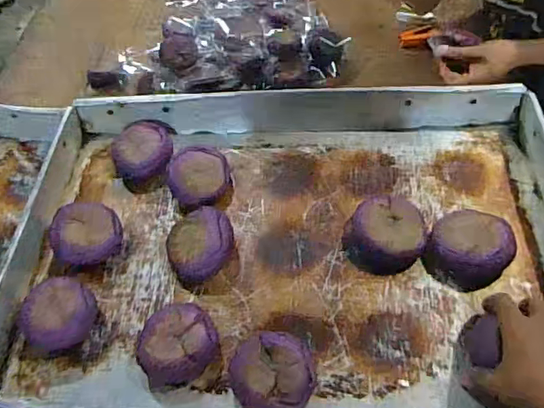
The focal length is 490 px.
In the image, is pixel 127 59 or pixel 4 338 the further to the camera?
pixel 127 59

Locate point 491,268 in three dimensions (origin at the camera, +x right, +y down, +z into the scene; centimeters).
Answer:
(23.1, 6.7, 52.9)

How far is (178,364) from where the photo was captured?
0.484 metres

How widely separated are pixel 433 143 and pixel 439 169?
1.72 inches

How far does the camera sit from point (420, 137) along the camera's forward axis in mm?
666

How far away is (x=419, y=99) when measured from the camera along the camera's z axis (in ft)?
2.135

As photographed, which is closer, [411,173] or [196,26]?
[411,173]

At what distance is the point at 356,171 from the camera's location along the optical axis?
0.644m

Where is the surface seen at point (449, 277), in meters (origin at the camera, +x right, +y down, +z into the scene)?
(0.191, 0.079, 0.540)

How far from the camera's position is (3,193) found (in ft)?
2.160

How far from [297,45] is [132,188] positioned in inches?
23.98

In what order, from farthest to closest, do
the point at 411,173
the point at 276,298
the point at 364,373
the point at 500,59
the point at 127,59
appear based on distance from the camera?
the point at 127,59, the point at 500,59, the point at 411,173, the point at 276,298, the point at 364,373

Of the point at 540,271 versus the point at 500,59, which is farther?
the point at 500,59

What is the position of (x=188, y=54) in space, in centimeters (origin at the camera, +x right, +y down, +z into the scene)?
(-18.4, -32.9, 107.0)

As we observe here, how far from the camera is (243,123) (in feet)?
2.329

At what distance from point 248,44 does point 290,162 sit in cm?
53.6

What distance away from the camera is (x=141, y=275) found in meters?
0.580

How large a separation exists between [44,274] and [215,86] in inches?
23.43

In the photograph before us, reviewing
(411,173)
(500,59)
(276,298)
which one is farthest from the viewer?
(500,59)

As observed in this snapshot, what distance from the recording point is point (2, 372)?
0.519m

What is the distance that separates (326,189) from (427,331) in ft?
0.687

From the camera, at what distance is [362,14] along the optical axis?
1.183m

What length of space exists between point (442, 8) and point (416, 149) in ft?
2.320
